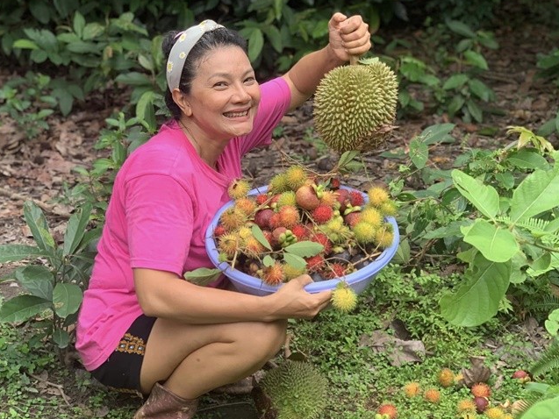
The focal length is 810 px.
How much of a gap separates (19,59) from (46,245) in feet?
8.85

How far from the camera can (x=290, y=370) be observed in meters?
2.77

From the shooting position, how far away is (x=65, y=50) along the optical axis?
483 cm

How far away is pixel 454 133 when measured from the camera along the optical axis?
15.3 ft

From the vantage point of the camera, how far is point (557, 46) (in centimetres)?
582

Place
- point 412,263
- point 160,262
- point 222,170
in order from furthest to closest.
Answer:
1. point 412,263
2. point 222,170
3. point 160,262

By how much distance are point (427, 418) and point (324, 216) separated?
2.75 ft

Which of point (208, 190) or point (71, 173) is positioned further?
point (71, 173)

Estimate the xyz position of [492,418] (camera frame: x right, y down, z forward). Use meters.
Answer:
(0.71, 0.70, 2.71)

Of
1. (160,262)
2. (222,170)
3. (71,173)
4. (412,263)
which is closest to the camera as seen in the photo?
(160,262)

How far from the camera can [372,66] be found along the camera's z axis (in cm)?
262

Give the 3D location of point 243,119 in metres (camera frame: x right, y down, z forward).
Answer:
(-0.12, -0.29, 2.64)

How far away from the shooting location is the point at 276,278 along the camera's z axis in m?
2.36

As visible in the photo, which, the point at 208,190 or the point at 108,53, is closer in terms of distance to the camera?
the point at 208,190

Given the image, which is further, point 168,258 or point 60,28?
point 60,28

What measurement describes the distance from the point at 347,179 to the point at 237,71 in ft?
5.25

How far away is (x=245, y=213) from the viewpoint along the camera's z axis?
2.52m

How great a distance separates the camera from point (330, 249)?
97.5 inches

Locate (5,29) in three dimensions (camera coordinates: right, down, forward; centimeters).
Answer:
(-173, -114, 517)

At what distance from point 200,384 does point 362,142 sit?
939 millimetres

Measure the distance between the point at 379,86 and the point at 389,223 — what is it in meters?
0.44

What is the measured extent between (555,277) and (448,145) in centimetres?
150

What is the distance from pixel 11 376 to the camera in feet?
9.71
